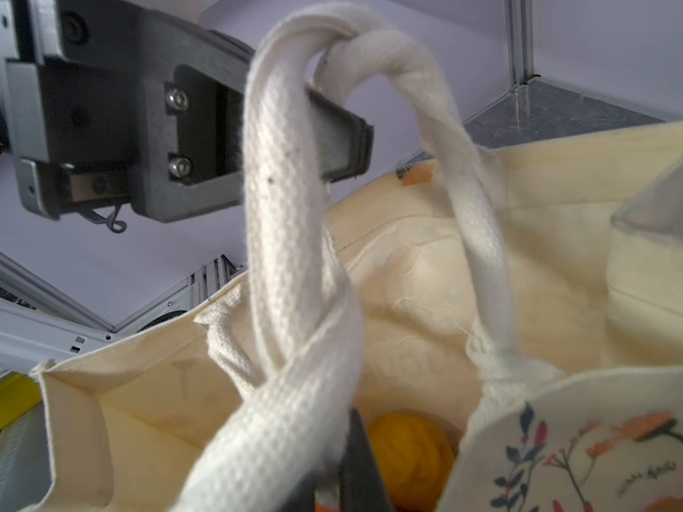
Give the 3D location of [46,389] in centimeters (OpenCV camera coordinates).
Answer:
(-13.5, 5.7, 14.9)

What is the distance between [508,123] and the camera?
2.017 ft

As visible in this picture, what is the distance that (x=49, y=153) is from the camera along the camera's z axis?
0.095 meters

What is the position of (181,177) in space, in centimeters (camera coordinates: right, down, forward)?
(-5.8, -2.7, 11.7)

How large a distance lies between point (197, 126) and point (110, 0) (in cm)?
4.0

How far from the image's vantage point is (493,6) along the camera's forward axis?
0.617 metres

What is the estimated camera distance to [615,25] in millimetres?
503

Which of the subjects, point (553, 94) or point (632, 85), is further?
point (553, 94)

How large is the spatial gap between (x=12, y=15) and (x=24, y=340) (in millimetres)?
398

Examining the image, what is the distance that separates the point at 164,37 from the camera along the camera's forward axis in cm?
10.2

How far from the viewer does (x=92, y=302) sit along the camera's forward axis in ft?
2.234

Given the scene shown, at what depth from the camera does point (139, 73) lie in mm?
107

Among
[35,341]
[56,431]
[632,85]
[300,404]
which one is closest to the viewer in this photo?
[300,404]

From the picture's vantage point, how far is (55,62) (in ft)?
0.297

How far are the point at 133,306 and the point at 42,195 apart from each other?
729 mm

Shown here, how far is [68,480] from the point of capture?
137 millimetres

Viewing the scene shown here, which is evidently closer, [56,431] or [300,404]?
[300,404]

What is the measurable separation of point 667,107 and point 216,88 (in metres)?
0.657

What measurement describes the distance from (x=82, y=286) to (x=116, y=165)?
2.306 ft

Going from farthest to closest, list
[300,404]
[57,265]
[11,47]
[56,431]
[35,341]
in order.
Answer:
[57,265], [35,341], [56,431], [11,47], [300,404]

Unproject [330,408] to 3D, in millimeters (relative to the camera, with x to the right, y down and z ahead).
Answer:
(-2, 27, 65)

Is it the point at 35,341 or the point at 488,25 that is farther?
the point at 488,25
